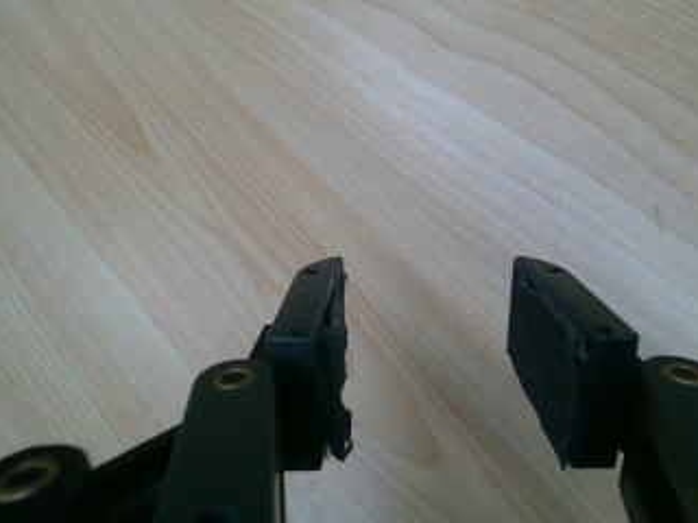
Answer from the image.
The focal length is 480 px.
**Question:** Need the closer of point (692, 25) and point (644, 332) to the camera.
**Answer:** point (644, 332)

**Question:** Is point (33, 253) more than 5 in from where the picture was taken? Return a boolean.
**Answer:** true

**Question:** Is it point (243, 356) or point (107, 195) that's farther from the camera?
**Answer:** point (107, 195)

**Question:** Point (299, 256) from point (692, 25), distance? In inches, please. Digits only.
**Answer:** 6.4

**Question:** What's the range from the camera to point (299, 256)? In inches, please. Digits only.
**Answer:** 6.4

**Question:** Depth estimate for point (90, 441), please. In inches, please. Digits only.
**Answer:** 6.3

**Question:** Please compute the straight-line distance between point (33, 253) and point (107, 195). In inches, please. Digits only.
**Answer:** 1.4

